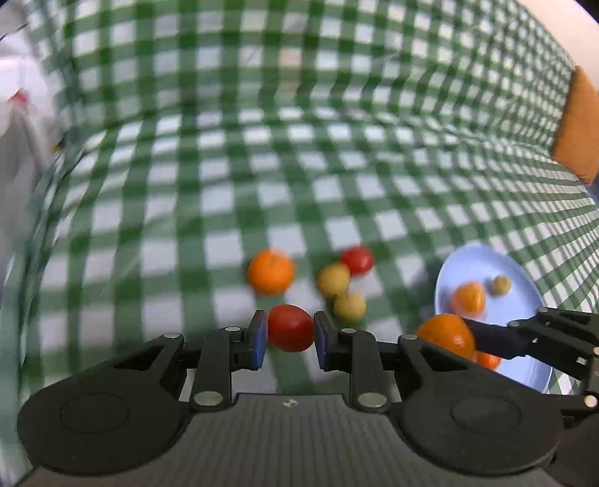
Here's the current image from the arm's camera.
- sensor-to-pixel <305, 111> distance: 0.41 metres
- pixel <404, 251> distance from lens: 0.29 metres
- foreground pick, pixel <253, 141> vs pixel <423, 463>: pixel <423, 463>
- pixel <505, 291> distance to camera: 0.26 metres
